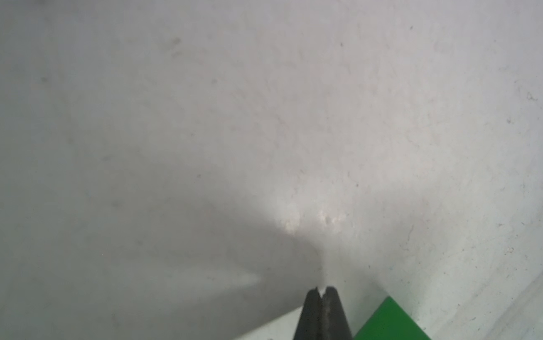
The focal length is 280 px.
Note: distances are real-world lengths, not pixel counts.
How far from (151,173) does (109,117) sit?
1.5cm

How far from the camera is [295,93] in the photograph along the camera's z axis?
7.7cm

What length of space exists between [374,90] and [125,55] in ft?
0.222

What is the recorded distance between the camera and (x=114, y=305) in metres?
0.082

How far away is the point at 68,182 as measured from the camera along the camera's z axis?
0.068m

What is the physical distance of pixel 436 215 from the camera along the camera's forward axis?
115mm

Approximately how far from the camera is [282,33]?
0.071 metres

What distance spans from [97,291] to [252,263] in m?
0.039

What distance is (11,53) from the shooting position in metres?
0.058

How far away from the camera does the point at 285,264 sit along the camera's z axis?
0.319ft

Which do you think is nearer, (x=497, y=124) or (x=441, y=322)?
(x=497, y=124)

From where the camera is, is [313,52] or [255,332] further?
[255,332]

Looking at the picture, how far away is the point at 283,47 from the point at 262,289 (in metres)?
0.071

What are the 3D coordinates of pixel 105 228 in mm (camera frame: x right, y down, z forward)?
(-39, 12, 74)

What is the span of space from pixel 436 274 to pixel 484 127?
6.7 cm

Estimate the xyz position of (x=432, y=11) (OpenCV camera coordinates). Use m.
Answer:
(0.053, -0.049, 0.082)

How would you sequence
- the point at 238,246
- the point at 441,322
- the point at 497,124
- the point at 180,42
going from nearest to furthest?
the point at 180,42
the point at 238,246
the point at 497,124
the point at 441,322

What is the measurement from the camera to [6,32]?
5.7 centimetres

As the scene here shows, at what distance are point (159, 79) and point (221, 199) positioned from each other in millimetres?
33

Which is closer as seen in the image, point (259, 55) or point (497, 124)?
point (259, 55)

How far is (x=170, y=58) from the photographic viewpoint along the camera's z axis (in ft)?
0.215

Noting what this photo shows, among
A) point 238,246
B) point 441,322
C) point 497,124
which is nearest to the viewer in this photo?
point 238,246

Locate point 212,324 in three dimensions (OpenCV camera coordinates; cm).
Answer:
(-1.7, 4.4, 9.5)
